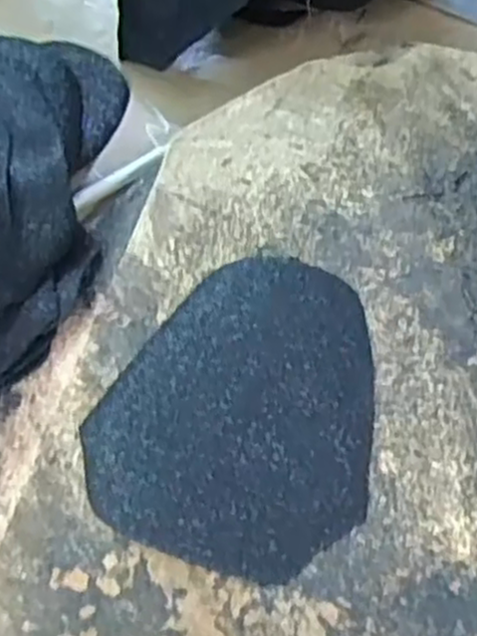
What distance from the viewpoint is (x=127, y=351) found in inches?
10.51

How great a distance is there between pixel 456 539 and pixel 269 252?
117mm

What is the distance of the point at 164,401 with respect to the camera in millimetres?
254

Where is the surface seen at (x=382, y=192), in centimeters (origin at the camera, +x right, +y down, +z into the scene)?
(5.3, -4.6, 28.4)

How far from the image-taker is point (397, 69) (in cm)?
30.7

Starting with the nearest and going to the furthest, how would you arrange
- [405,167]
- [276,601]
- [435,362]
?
[276,601] → [435,362] → [405,167]

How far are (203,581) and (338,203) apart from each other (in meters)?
0.14

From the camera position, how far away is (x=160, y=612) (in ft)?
0.75

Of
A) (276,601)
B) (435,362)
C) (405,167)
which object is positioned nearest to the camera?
(276,601)

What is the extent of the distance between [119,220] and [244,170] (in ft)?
0.16

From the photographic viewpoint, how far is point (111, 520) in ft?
0.79

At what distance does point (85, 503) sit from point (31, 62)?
0.598ft

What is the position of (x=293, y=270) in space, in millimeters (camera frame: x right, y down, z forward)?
(19, -16, 270)

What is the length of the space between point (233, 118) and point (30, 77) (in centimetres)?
8.2

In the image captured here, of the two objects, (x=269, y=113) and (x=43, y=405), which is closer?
(x=43, y=405)

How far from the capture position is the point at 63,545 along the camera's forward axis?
0.24 m

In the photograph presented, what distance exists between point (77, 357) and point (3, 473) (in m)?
0.04

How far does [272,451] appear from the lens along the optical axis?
244 mm

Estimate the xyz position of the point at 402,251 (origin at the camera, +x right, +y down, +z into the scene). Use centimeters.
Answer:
(5.9, -2.3, 27.3)

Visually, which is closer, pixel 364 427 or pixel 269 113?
pixel 364 427

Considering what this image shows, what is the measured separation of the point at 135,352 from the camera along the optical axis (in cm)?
26.7

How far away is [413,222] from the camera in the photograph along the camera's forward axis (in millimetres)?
278

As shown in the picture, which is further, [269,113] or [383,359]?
[269,113]
